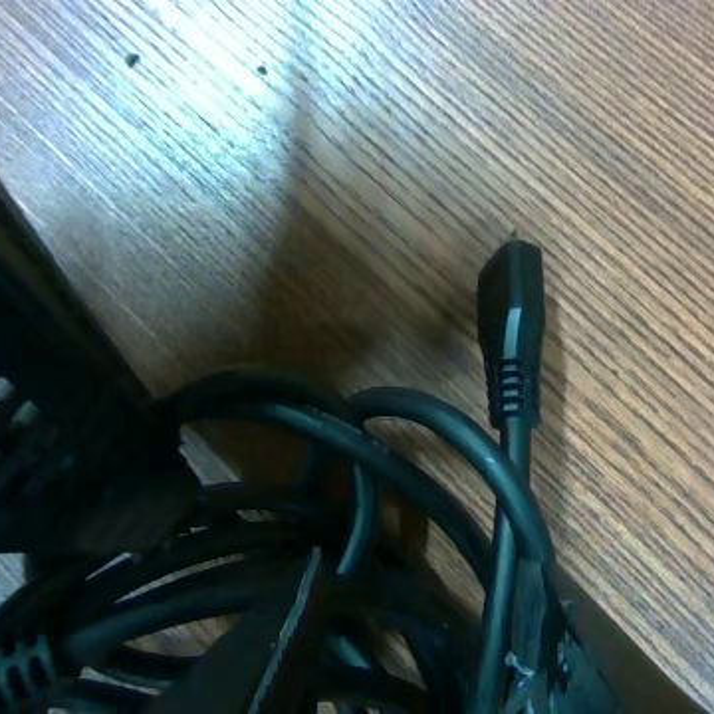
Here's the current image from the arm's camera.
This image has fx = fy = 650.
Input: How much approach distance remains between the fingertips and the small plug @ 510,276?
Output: About 5 cm.
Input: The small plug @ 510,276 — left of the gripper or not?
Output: no
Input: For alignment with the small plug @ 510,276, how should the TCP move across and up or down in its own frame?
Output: 2 cm right, 3 cm up.
